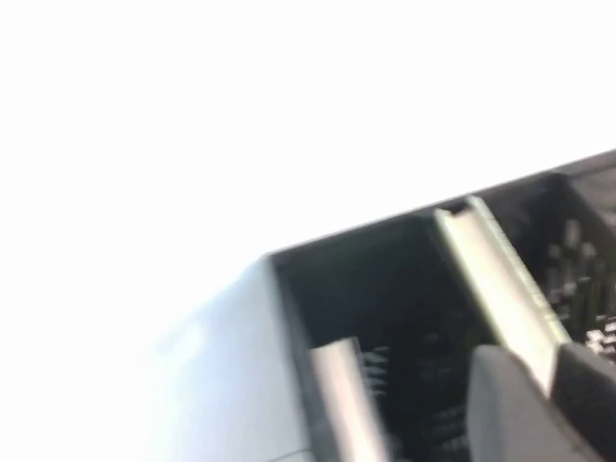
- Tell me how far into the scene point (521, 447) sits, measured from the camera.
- 7.4 centimeters
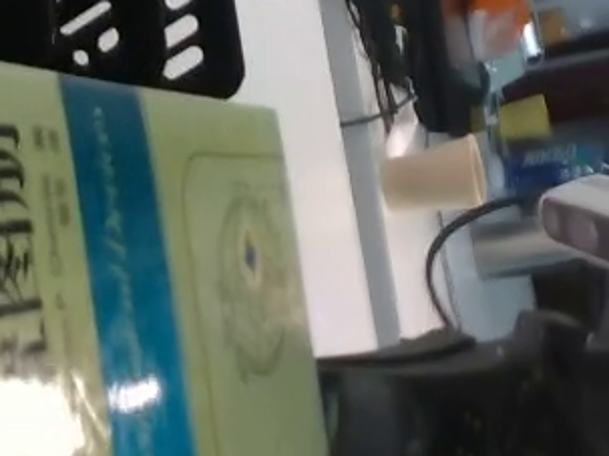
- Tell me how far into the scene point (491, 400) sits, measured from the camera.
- 41.0 centimeters
